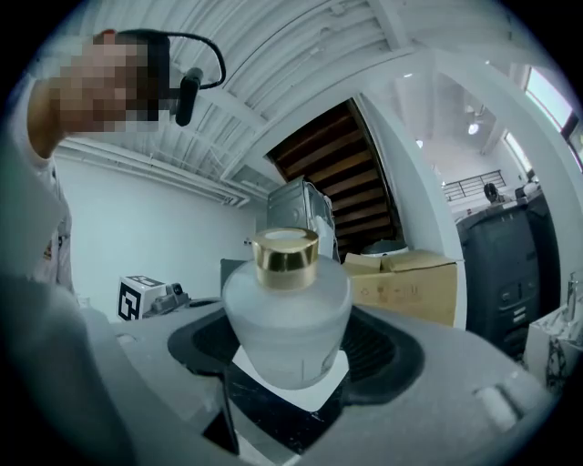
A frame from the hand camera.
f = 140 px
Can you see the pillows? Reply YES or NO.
NO
Find the distance between the gold-capped bottle and the camera. Not visible? Then just say none.
0.05 m
